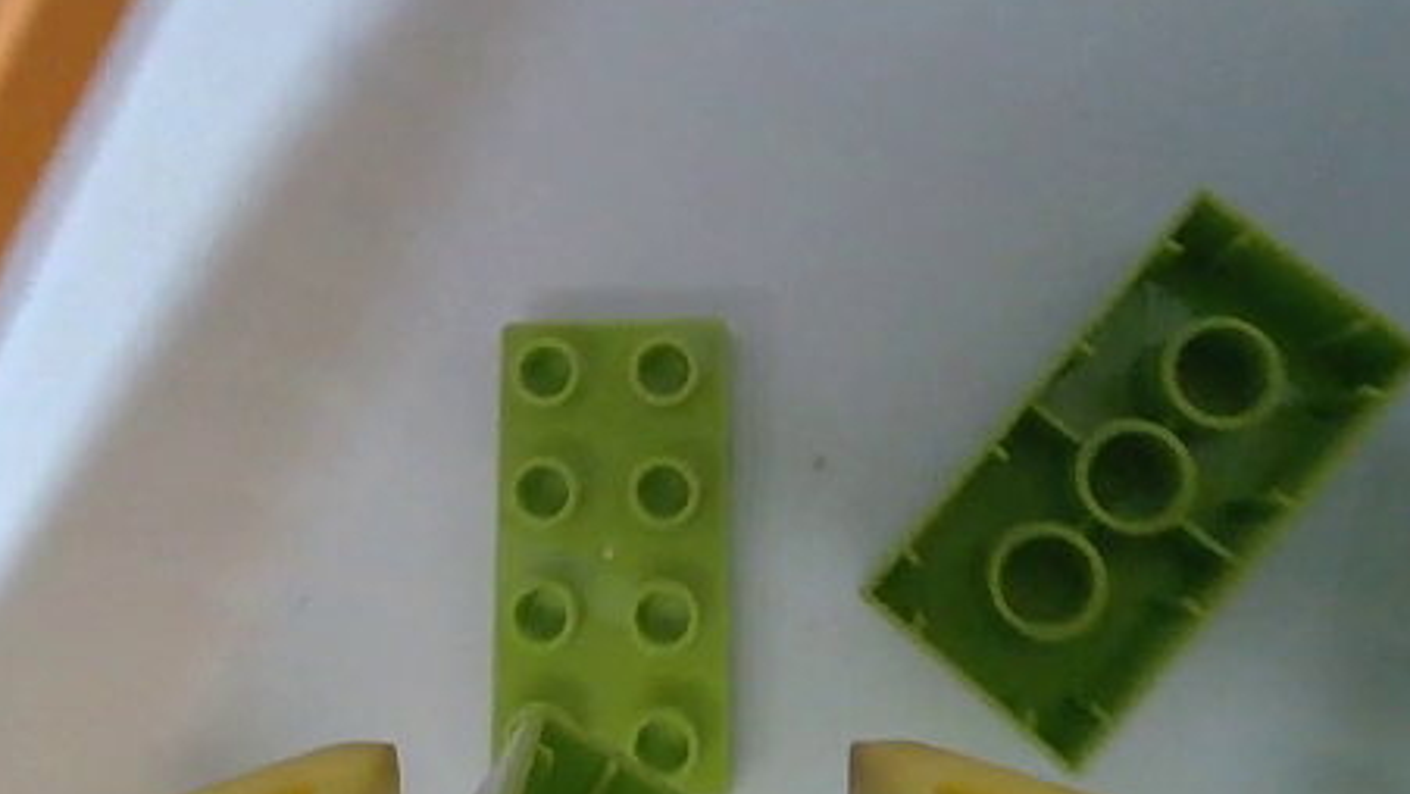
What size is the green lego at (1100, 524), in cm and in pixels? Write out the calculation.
True span ~ 6.2 cm
Endpoints: (971, 679), (1313, 272)
Span in the image = sqrt((1313 - 971)**2 + (679 - 272)**2) = 532 px
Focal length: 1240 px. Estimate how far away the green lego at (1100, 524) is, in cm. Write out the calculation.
Depth = focal length * true span / span in the image = 1240 * 6.2 / 532 = 14.5 cm
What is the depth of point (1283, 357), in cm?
14.5
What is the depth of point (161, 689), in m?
0.18
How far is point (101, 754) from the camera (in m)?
0.17
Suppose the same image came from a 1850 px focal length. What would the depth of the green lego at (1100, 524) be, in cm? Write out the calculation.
Depth = focal length * true span / span in the image = 1850 * 6.2 / 532 = 21.6 cm
